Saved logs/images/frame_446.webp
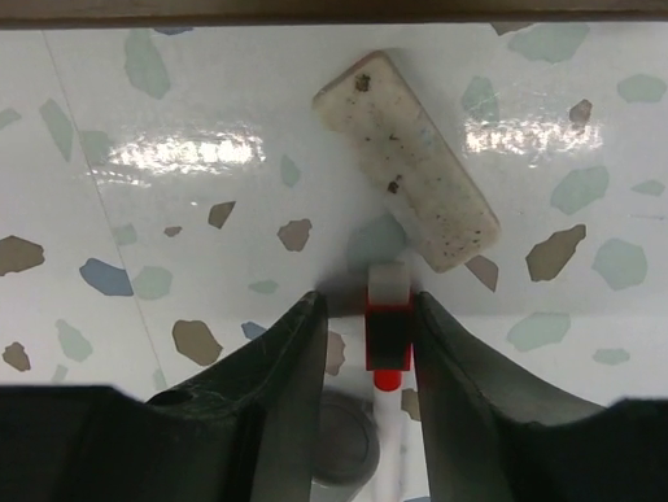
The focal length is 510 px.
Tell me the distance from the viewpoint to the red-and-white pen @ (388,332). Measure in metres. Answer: The camera is separated from the red-and-white pen @ (388,332) by 0.142 m.
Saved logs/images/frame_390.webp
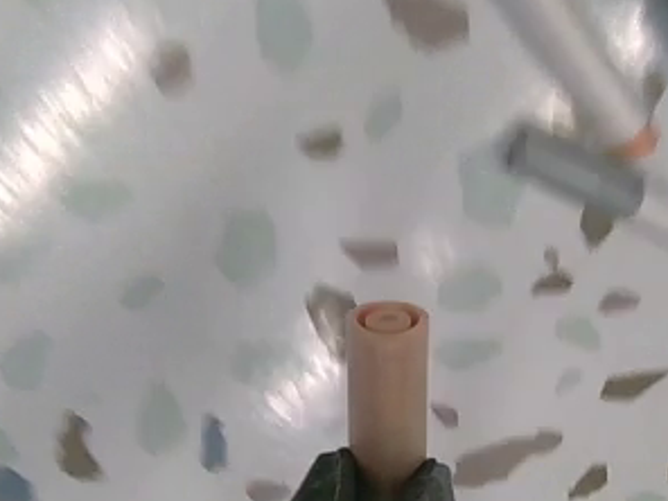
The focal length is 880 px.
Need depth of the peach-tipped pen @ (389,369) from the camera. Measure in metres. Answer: Relative to the camera, the peach-tipped pen @ (389,369) sits at a depth of 0.131 m.
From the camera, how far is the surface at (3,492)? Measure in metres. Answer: The distance from the camera to the surface at (3,492) is 0.231 m.
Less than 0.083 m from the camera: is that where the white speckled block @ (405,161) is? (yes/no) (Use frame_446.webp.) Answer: no
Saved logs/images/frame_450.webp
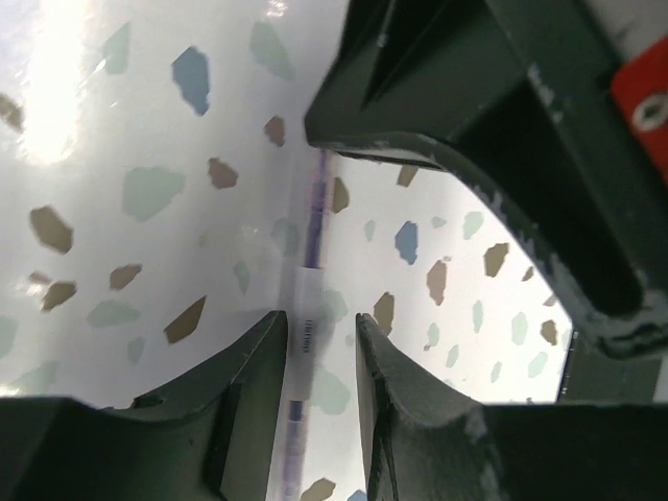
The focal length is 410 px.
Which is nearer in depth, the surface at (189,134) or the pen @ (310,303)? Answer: Measured from the camera, the closer of the surface at (189,134) and the pen @ (310,303) is the surface at (189,134).
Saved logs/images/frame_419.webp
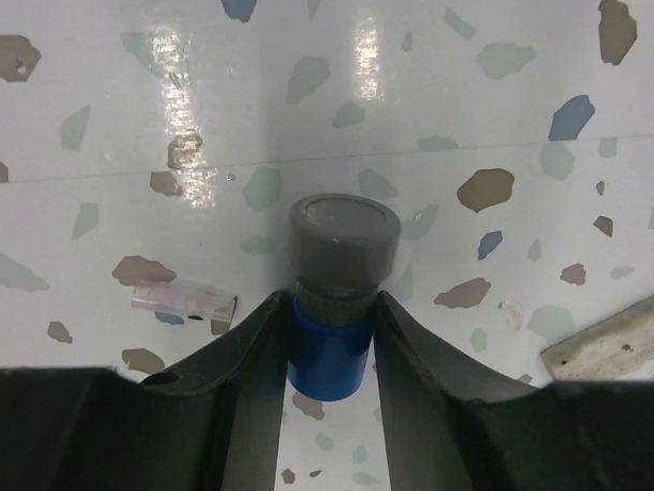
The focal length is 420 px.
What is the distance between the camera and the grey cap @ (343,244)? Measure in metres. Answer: From the lens, the grey cap @ (343,244) is about 0.114 m away.
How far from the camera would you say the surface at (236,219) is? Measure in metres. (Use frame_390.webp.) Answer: The picture puts the surface at (236,219) at a depth of 0.207 m.
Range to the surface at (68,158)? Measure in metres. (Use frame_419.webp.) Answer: The camera sees the surface at (68,158) at a depth of 0.127 m.
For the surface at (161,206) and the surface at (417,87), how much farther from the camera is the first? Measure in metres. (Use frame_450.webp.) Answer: How much farther the surface at (161,206) is than the surface at (417,87) from the camera: 0.042 m.
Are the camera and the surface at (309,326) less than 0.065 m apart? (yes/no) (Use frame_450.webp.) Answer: no
